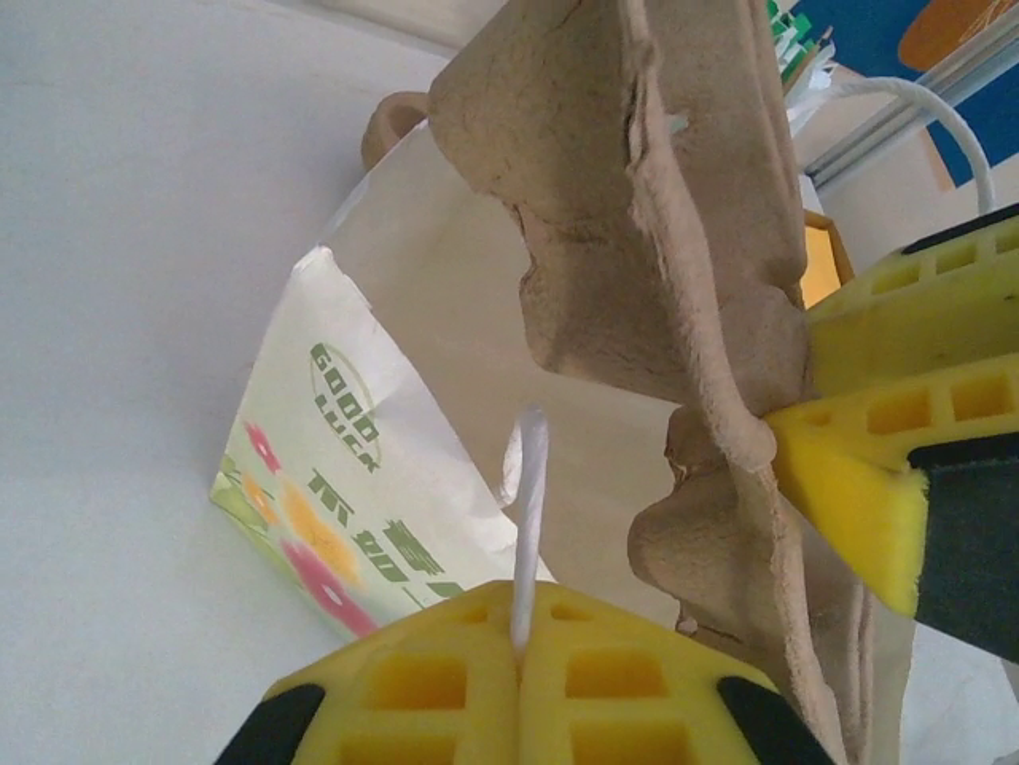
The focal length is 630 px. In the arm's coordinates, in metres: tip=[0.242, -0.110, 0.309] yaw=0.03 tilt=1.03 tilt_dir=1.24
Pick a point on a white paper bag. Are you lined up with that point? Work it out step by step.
White paper bag: pixel (359, 447)
Spot straight below the gripper: (238, 681)
Gap right in the picture: about -0.008 m (as if seen from straight overhead; perspective puts the point's pixel right of the landing spot)
Gap up in the picture: about 0.051 m
Picture right, in the arm's axes = (cos(yaw), sin(yaw)) = (cos(0.03), sin(0.03)) = (1.000, 0.030)
Picture up, in the arm's axes = (-sin(yaw), cos(yaw)) = (-0.030, 1.000)
Move = gap right * picture right + gap up * picture up = -0.008 * (1.000, 0.030) + 0.051 * (-0.030, 1.000) = (-0.010, 0.051) m
Goal = tip + move = (0.242, -0.110) + (-0.010, 0.051) = (0.232, -0.059) m
Distance to move = sqrt((-0.010)^2 + 0.051^2) = 0.052 m
Lined up (within 0.02 m)? 0.052 >= 0.02, so no
